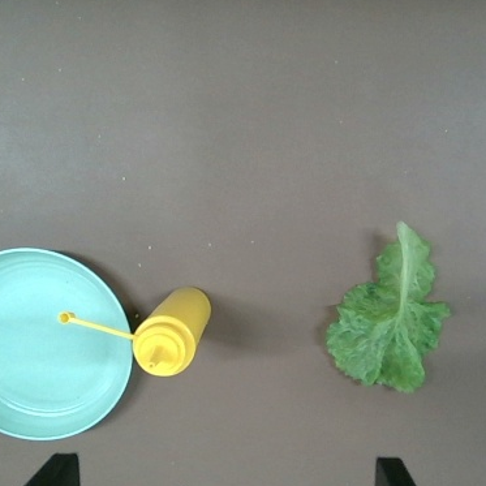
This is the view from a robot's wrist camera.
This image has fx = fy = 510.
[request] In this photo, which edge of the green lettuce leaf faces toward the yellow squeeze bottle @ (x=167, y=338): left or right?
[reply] left
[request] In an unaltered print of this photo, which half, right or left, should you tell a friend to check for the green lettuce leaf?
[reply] right
